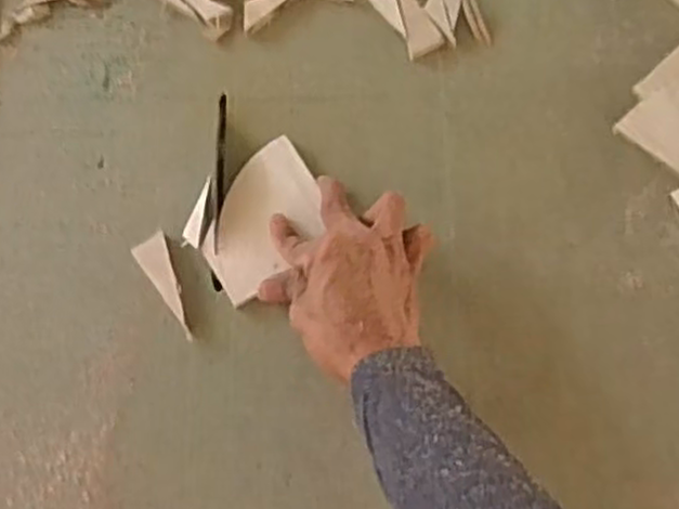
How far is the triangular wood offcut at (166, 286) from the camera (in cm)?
60.2
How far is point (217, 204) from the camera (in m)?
0.62
